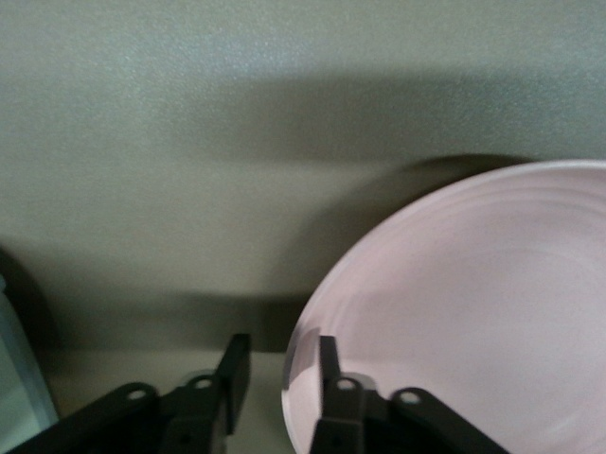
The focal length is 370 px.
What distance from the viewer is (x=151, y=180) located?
14.6 centimetres

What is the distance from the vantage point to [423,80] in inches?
5.19

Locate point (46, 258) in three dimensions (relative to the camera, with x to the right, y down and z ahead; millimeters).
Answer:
(-113, 12, 159)

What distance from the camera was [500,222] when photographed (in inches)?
5.88

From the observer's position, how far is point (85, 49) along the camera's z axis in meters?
0.130

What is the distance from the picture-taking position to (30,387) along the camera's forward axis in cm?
15.9

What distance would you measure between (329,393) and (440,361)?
0.263 feet

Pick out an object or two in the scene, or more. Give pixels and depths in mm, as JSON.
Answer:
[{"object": "pink plate", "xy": [472, 303], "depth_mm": 162}]

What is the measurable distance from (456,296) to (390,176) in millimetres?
63

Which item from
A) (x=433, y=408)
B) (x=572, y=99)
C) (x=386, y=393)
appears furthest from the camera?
(x=386, y=393)

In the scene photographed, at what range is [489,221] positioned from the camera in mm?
149

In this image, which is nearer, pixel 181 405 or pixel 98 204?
pixel 181 405

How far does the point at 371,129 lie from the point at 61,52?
116 millimetres

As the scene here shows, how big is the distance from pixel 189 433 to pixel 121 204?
98mm

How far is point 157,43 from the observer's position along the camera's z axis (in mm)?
129

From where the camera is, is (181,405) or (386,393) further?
(386,393)

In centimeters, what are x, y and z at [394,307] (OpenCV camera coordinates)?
(3.9, 3.4, 16.3)

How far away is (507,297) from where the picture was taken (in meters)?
0.161
